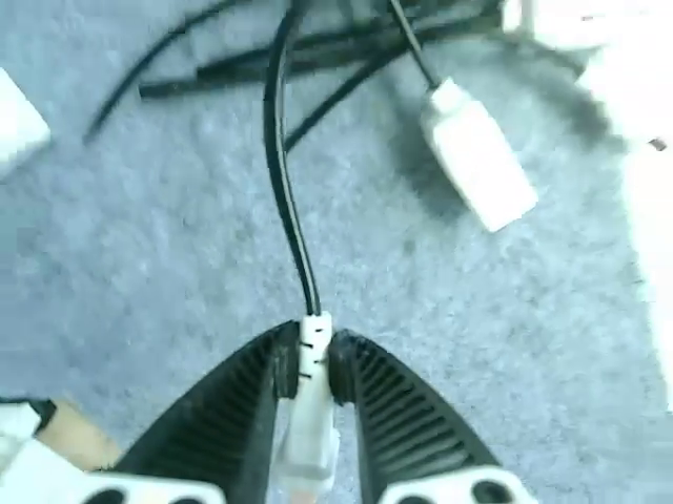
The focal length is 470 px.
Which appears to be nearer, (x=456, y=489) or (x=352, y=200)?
(x=456, y=489)

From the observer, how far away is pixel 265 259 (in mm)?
210

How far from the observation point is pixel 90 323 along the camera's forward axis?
0.212 metres

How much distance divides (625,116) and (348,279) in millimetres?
131

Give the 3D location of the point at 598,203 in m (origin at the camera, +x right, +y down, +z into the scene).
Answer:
(0.114, -0.022, 0.216)

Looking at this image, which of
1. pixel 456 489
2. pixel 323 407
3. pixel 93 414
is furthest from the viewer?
pixel 93 414

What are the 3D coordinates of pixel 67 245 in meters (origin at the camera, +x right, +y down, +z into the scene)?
(-0.117, -0.003, 0.199)

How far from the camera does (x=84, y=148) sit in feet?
0.609

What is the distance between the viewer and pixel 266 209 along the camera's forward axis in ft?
0.660

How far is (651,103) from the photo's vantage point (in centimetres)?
19.8

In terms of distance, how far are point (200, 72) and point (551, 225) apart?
6.43 inches

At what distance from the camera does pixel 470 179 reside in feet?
0.598

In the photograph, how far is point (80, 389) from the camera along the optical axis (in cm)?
22.3

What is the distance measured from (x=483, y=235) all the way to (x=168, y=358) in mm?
156

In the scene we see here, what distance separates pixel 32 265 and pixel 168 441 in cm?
15.7

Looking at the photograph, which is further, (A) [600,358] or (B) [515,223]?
(A) [600,358]

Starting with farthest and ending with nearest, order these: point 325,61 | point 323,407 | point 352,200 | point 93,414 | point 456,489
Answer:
point 93,414 > point 352,200 > point 325,61 > point 323,407 > point 456,489

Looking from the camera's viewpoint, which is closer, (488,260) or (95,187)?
(95,187)

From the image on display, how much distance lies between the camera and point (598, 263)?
0.748 feet

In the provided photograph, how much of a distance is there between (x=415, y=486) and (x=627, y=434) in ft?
0.840

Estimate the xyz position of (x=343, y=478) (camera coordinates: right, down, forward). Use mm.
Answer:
(-3, 122, 257)

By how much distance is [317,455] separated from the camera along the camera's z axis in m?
0.118

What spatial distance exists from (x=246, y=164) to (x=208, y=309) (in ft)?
0.227
